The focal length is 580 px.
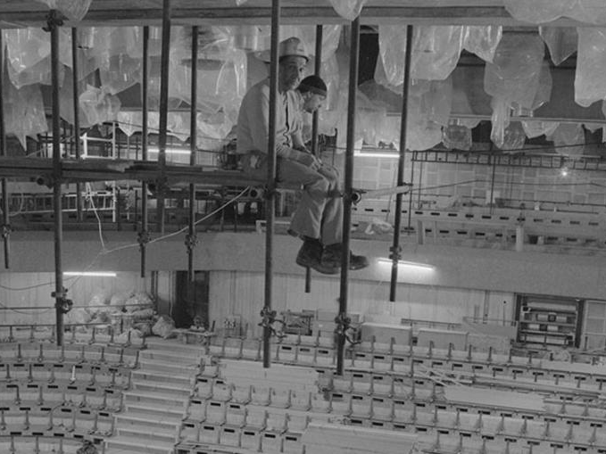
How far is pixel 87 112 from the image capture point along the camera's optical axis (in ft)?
23.1

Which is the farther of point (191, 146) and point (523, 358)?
point (523, 358)

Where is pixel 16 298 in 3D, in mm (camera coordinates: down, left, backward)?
(1668, 6695, -13529)

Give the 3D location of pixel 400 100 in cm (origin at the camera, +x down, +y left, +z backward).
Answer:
(-149, -114, -681)

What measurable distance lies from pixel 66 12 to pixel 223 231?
9333 millimetres

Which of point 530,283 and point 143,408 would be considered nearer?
point 143,408

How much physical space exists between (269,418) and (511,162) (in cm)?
1132

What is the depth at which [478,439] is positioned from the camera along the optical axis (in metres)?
8.38

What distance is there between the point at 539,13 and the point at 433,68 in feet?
5.46

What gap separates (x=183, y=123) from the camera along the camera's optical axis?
354 inches

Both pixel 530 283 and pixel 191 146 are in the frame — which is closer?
pixel 191 146

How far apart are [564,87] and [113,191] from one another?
9302 mm

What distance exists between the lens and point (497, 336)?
10.3 metres

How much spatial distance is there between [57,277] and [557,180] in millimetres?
15770

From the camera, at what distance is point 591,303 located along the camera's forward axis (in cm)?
1159

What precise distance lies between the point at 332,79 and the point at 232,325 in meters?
7.61

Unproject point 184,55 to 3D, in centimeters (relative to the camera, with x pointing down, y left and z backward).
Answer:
(-155, 107, -524)

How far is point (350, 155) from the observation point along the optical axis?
10.2 ft

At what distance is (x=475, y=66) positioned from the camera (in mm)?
6539

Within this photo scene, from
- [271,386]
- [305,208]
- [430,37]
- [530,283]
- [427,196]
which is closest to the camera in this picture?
[305,208]

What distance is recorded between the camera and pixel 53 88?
3.56 meters

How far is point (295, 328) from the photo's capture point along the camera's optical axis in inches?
445

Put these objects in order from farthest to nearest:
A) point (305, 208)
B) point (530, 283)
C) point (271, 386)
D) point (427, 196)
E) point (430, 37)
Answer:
1. point (427, 196)
2. point (530, 283)
3. point (271, 386)
4. point (430, 37)
5. point (305, 208)
